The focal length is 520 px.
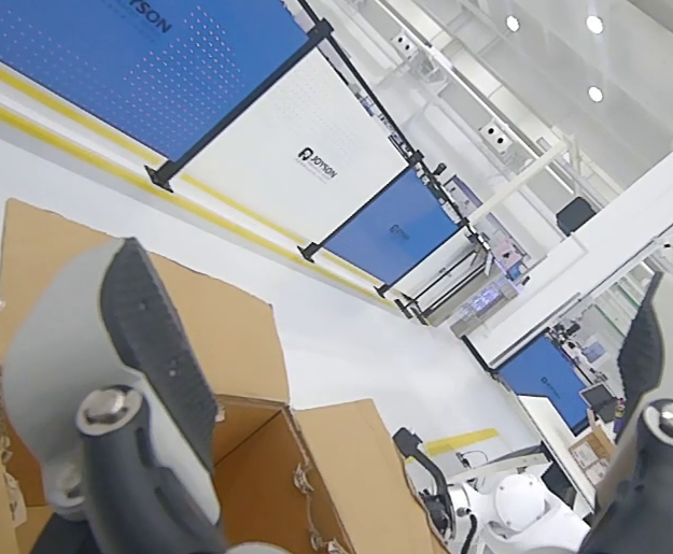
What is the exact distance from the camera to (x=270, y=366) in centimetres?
57.0

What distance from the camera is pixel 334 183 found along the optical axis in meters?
3.423

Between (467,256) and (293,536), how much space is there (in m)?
5.238

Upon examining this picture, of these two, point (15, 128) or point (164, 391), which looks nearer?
point (164, 391)

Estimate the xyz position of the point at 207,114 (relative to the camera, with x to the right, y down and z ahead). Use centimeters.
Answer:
(-61.7, -78.3, 251.8)

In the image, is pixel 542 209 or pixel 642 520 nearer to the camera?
pixel 642 520

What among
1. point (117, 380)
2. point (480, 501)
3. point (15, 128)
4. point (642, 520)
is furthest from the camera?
point (15, 128)

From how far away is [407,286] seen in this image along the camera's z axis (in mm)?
5525

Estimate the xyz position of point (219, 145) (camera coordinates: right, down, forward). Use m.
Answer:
(-0.601, -0.681, 2.713)

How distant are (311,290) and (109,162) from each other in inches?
63.45

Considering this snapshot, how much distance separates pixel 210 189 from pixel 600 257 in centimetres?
463.3

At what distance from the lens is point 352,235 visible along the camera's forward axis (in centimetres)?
403.9

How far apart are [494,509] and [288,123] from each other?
2.453 m

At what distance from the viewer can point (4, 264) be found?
35.2 centimetres

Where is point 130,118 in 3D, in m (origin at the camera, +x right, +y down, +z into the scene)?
(-0.906, -0.702, 2.345)

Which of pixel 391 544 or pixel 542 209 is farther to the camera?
pixel 542 209

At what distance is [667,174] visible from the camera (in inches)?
212.54

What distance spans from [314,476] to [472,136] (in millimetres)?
6989

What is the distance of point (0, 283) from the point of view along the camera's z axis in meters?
0.344

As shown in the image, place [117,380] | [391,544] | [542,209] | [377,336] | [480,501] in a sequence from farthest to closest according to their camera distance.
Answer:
1. [542,209]
2. [377,336]
3. [480,501]
4. [391,544]
5. [117,380]

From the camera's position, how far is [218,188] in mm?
2968

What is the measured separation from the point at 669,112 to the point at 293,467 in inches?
281.28

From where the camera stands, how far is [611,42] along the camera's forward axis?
238.17 inches
